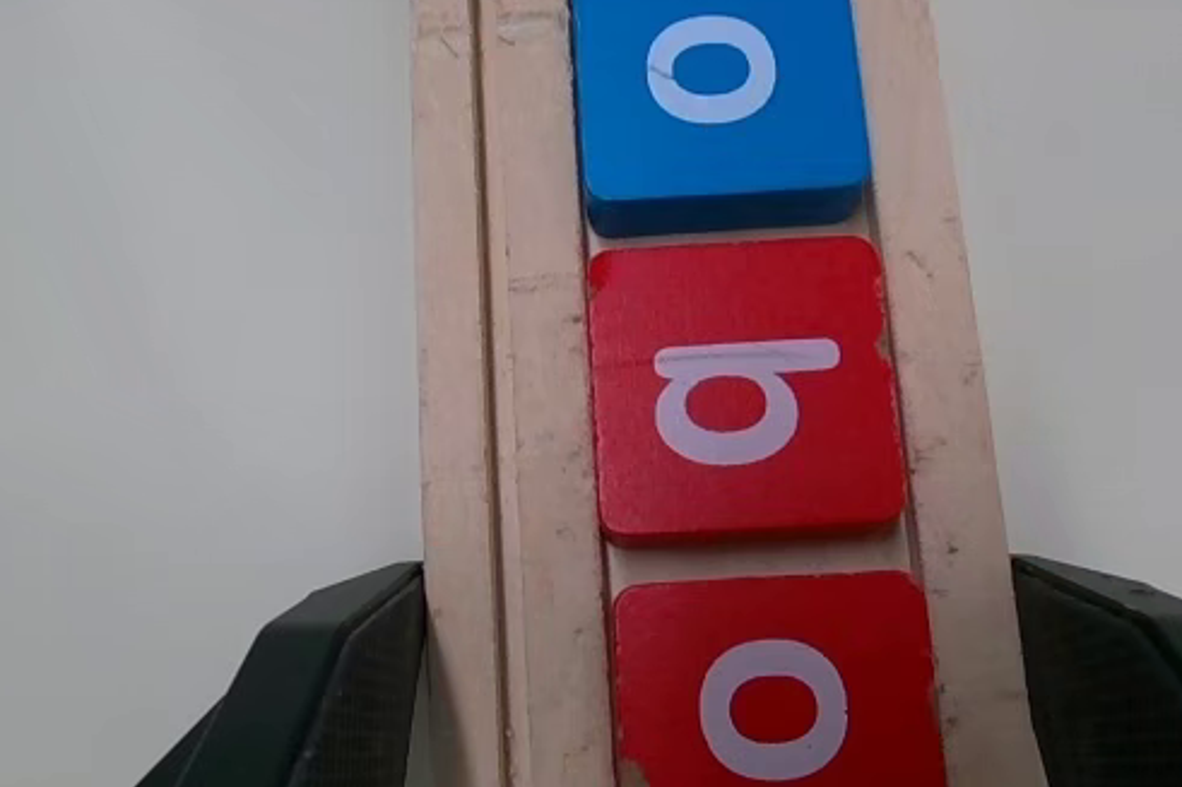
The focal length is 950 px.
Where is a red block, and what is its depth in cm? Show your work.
Location: (783, 773)
Edges: (619, 749), (937, 733)
Apparent size = sqrt((937 - 619)^2 + (749 - 733)^2) = 318 px
True size ≈ 2.9 cm
Depth = focal length * true size / apparent size = 950 * 2.9 / 318 = 8.7 cm
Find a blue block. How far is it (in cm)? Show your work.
Location: (718, 70)
Edges: (579, 96), (858, 78)
Apparent size = sqrt((858 - 579)^2 + (96 - 78)^2) = 280 px
True size ≈ 3.0 cm
Depth = focal length * true size / apparent size = 950 * 3.0 / 280 = 10.2 cm
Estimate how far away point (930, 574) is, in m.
0.093
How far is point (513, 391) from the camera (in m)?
0.099
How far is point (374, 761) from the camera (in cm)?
7.8
